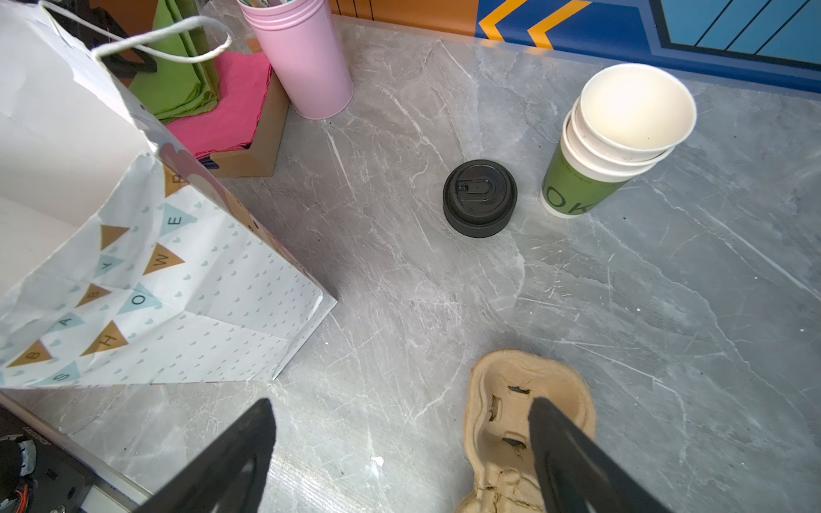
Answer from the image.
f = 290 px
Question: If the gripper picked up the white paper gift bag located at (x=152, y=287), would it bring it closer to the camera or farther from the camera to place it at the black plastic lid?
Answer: farther

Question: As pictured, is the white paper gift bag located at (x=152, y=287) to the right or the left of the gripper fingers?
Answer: left

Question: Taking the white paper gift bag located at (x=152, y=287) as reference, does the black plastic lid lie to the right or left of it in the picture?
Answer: right

